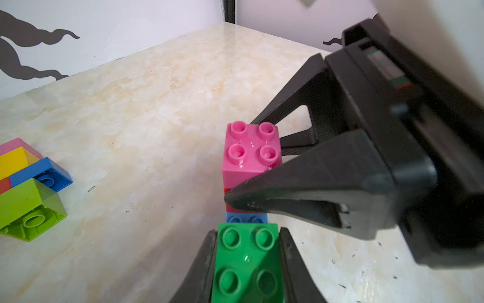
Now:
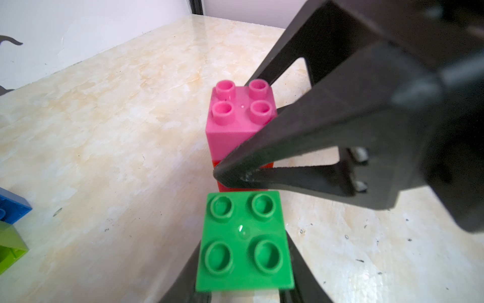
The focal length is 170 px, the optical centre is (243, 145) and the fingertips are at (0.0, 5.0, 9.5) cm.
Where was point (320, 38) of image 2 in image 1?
[322, 90]
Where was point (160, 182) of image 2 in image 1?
[175, 178]
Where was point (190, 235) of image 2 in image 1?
[194, 230]
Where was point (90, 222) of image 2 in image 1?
[115, 202]
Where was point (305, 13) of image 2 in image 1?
[308, 73]
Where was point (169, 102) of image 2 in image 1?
[192, 106]
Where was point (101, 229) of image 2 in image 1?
[123, 210]
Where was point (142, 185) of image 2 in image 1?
[160, 178]
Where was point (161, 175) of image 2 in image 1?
[177, 172]
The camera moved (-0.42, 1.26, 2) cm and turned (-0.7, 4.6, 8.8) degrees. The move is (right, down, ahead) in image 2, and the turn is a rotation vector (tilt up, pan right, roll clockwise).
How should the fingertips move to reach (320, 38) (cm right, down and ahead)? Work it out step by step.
Same point in image 1: (322, 90)
Lens distortion: small
Corrected for the turn = (322, 90) rotated by (0.7, -4.6, -8.8) degrees = (297, 79)
Shift in y = 79 - 38 = 41 px
Pixels from centre = 79 - 145 = -66 px
Depth = (focal length * move down - pixels from centre * move ahead) / shift = (170 * 1.26 - (-66) * 2) / 41 = (214.2 - (-132)) / 41 = 346.2 / 41 = 8.4 cm
Right of the camera ~ 3.8 cm
Down from the camera ~ -5.0 cm
Offset = (right, down, depth) - fingertips = (3.8, -5.0, 8.4) - (0.0, 5.0, 9.5) = (3.8, -10.0, -1.1) cm
Between the fingers? no
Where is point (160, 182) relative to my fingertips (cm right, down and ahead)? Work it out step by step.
Same point in image 1: (175, 178)
Lens distortion: small
Corrected for the turn = (175, 178) rotated by (0.7, -4.6, -8.8) degrees = (165, 188)
Shift in y = 188 - 182 = 6 px, too small to triangulate
Depth by eye ~ 18.5 cm
Right of the camera ~ -9.1 cm
Down from the camera ~ 3.8 cm
Offset = (right, down, depth) - fingertips = (-9.1, 3.8, 18.5) - (0.0, 5.0, 9.5) = (-9.1, -1.2, 9.0) cm
Between the fingers? no
